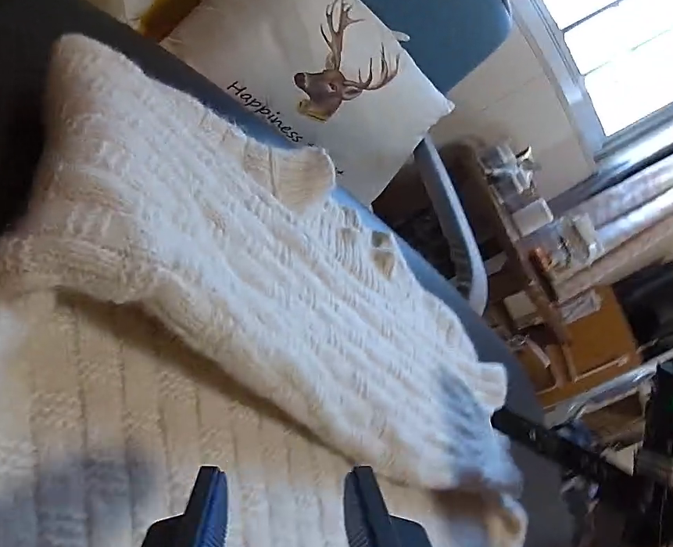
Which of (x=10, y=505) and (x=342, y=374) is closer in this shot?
(x=10, y=505)

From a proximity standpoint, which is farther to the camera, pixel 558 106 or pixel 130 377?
pixel 558 106

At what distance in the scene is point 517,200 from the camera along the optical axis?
1.414 metres

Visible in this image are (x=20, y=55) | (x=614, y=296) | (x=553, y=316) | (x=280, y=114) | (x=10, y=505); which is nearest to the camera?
(x=10, y=505)

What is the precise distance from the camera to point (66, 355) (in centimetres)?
13.2

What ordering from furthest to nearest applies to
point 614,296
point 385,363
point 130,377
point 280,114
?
point 614,296 > point 280,114 > point 385,363 > point 130,377

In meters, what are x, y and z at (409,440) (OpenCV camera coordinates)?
(0.043, 0.094, 0.263)

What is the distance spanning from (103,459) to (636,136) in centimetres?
189.4

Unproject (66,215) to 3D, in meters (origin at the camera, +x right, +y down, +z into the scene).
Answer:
(-0.086, -0.022, 0.138)

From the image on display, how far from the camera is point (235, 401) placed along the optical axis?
186 millimetres

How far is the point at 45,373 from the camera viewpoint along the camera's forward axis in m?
0.123

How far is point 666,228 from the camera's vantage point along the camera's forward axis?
143.1 cm

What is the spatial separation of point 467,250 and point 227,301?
27.55 inches

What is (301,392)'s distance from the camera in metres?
0.206

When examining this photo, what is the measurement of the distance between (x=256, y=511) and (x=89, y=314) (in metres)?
0.095

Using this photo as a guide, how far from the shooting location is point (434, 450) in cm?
28.2

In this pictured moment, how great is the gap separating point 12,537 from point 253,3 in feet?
2.412

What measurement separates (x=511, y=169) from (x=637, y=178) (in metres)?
0.552

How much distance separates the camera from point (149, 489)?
132 millimetres

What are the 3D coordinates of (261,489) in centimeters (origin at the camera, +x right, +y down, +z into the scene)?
(-2.8, 8.3, 17.1)

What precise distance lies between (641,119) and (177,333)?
1863 mm

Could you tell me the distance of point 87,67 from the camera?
186 millimetres

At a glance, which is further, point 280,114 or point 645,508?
point 280,114
